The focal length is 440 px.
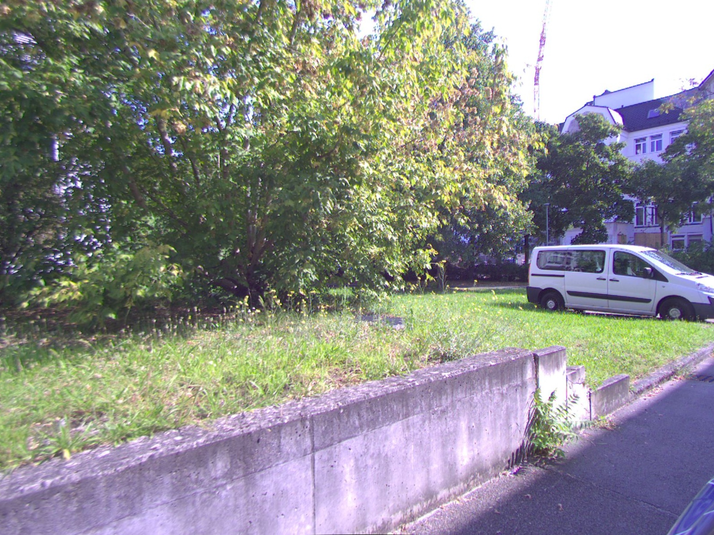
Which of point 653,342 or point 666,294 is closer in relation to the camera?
point 653,342

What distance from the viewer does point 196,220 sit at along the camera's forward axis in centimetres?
501

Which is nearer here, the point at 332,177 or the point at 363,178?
the point at 332,177

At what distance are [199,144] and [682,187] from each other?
86.7ft

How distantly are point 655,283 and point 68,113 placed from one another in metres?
11.6

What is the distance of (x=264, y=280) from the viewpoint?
1191 inches

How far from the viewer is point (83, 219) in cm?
391

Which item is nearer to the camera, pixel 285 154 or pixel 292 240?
pixel 292 240

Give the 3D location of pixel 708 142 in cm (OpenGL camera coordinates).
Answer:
(2338, 802, -2884)

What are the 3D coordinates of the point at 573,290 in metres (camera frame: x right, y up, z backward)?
(5.82, -0.61, -11.75)

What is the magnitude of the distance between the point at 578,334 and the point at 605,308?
484 centimetres

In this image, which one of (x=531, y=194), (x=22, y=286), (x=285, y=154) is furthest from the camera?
(x=531, y=194)

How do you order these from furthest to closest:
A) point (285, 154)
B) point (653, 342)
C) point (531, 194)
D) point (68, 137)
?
1. point (531, 194)
2. point (653, 342)
3. point (285, 154)
4. point (68, 137)

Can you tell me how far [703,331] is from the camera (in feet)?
26.0

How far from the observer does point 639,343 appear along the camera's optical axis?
268 inches

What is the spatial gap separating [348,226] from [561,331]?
161 inches

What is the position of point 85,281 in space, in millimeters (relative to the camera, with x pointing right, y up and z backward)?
(-2252, -107, -3739)

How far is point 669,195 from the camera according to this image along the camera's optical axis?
81.7 feet

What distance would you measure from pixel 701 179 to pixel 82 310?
29.5 m

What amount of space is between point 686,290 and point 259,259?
9387 millimetres

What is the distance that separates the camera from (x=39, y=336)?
404 centimetres

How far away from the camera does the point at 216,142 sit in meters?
4.58

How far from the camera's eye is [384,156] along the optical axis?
4586 mm
